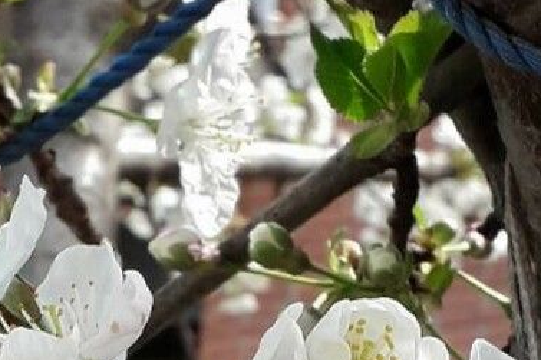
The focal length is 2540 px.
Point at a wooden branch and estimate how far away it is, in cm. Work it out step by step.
Pixel: (314, 192)
Edges: (139, 342), (478, 63)
Size in the image = √((478 − 139)² + (342 − 63)²) = 439 px
True size ≈ 8.1 cm
Depth = focal length × true size / size in the image = 2540 × 8.1 / 439 = 46.9 cm
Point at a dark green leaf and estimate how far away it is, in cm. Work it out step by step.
Pixel: (345, 78)
Edges: (313, 29), (368, 119)
Size in the image = √((368 − 313)² + (119 − 29)²) = 105 px
True size ≈ 1.7 cm
Depth = focal length × true size / size in the image = 2540 × 1.7 / 105 = 41.1 cm
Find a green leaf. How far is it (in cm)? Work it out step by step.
Pixel: (418, 48)
Edges: (409, 103), (424, 13)
Size in the image = √((424 − 409)² + (103 − 13)²) = 91 px
True size ≈ 1.5 cm
Depth = focal length × true size / size in the image = 2540 × 1.5 / 91 = 41.9 cm
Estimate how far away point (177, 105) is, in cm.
49.9
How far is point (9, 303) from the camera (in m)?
0.35
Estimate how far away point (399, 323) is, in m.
0.34
